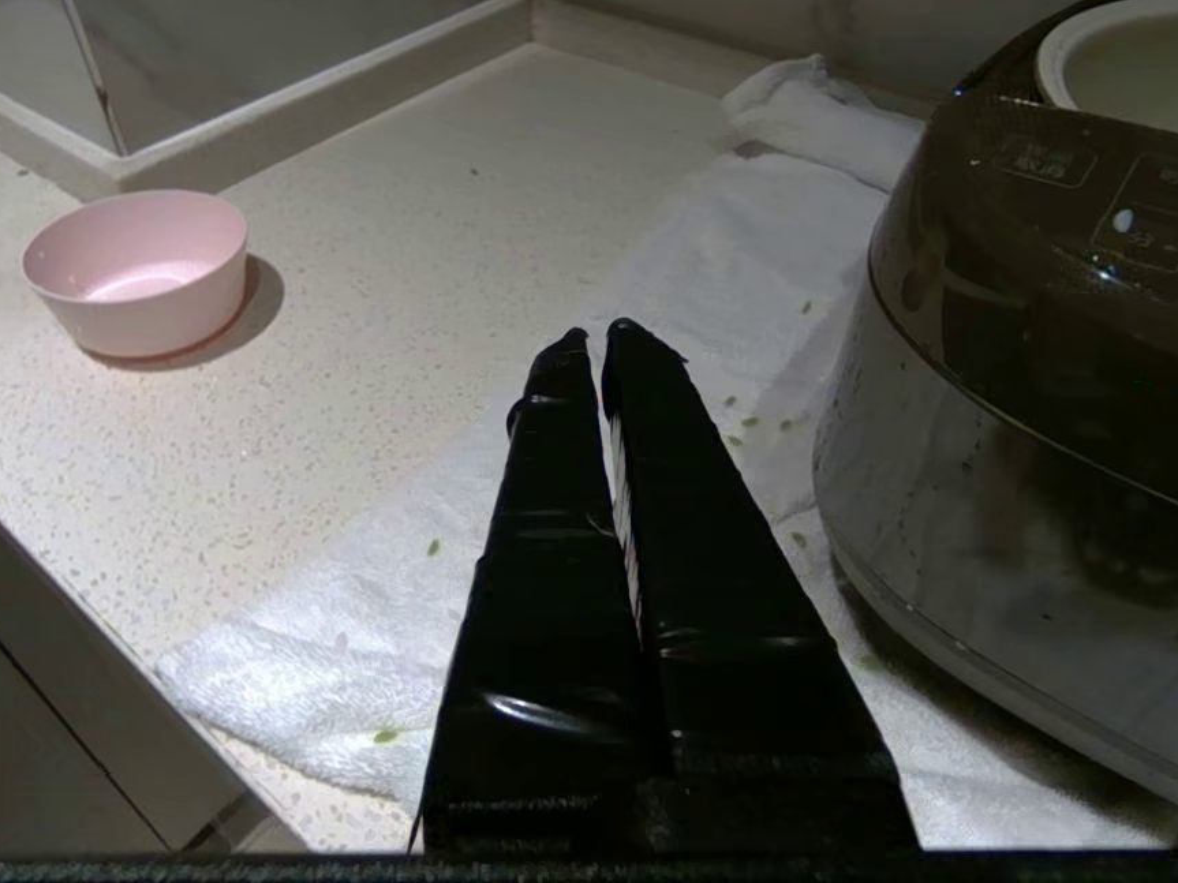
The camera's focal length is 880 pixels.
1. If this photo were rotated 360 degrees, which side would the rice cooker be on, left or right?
Right.
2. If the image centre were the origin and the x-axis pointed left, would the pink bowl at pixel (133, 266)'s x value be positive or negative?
Positive.
